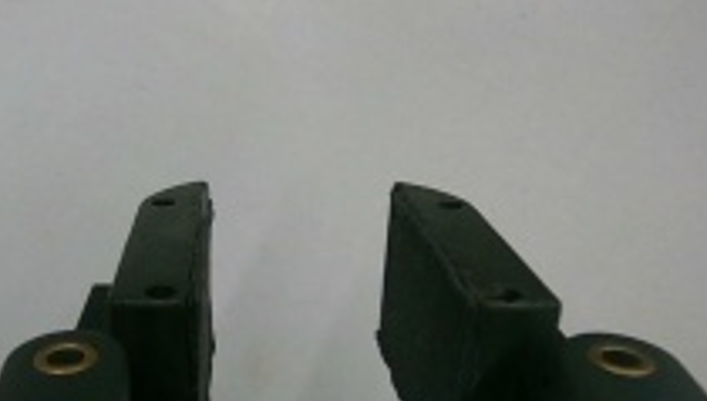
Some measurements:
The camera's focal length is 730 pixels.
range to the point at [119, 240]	15.8 centimeters.
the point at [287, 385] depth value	14.7 centimeters.
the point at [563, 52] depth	22.6 centimeters.
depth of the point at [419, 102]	20.3 centimeters.
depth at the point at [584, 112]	21.3 centimeters.
